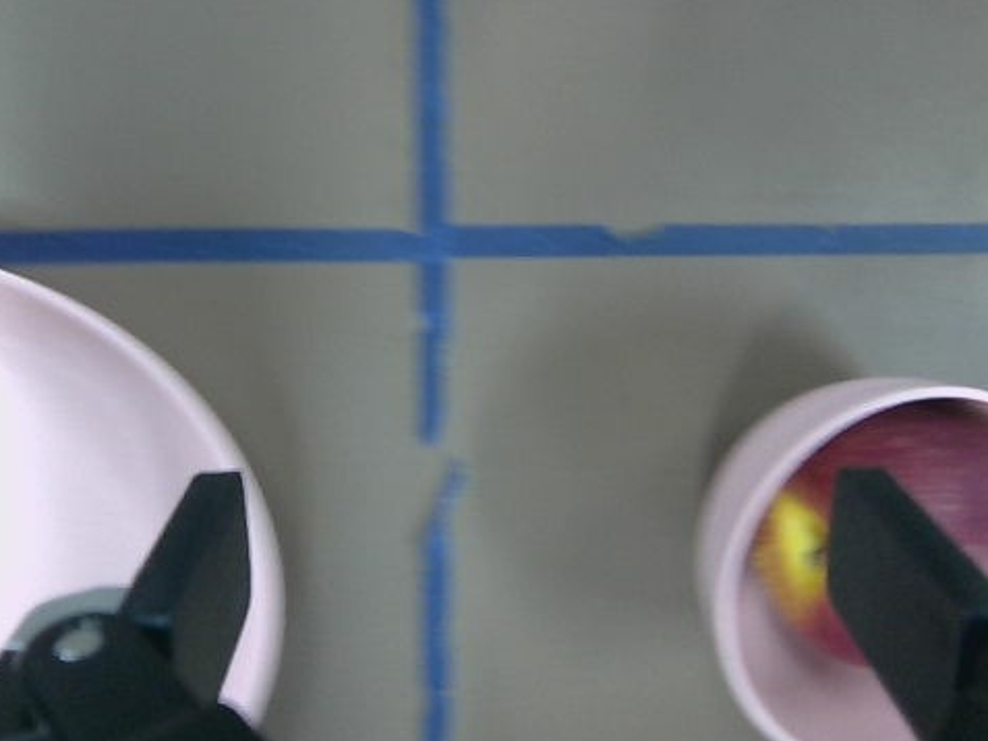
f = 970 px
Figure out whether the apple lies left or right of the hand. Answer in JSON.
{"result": "right"}
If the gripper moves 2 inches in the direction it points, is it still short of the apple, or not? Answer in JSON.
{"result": true}
